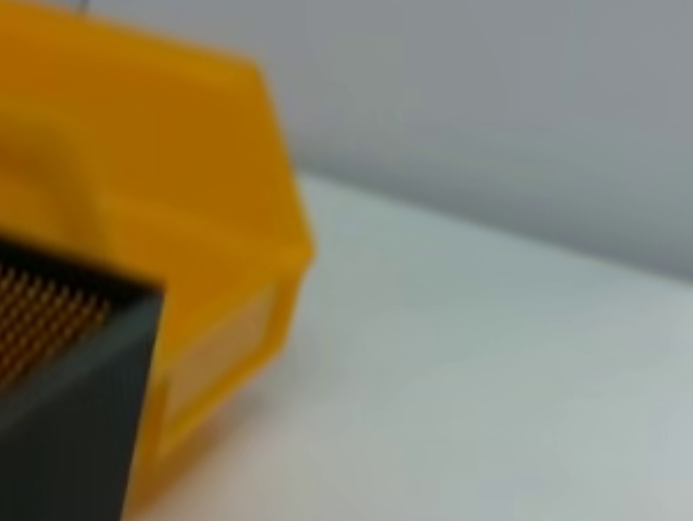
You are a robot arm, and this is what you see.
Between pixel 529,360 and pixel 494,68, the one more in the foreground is pixel 529,360.
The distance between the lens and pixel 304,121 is 85.5 cm.
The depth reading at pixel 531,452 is 52.3 cm.
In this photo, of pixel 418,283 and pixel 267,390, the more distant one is pixel 418,283.
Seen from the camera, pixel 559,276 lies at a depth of 74.4 cm.
